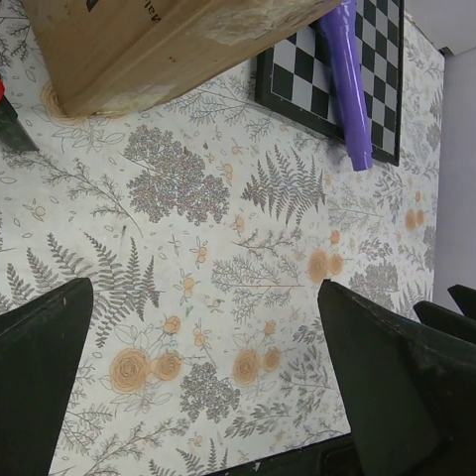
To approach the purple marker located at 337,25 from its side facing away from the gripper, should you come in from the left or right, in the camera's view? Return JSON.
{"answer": "right"}
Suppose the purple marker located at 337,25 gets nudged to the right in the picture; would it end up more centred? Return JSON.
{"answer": "no"}
